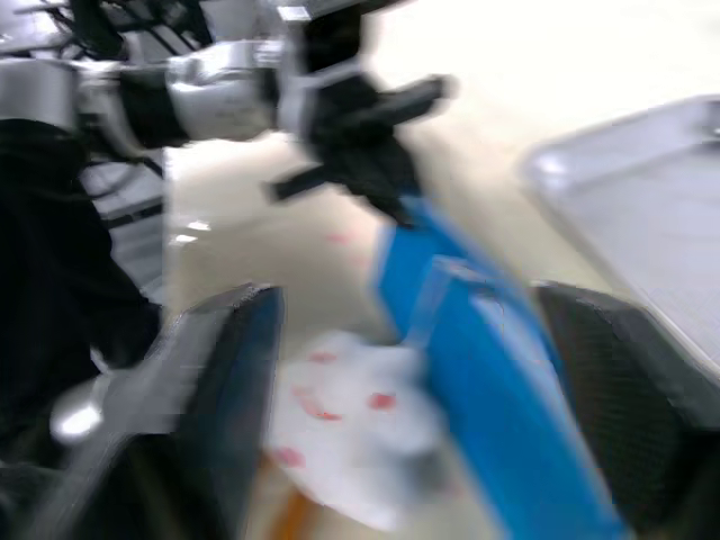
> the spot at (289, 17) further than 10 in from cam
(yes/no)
No
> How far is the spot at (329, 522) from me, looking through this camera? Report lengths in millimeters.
Approximately 191 mm
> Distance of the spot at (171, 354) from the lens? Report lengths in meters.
Approximately 0.064 m
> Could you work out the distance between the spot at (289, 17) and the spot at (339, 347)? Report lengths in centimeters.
Approximately 16.1 cm
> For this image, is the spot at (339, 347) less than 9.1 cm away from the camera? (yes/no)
No
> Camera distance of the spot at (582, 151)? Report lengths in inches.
Approximately 12.7 in
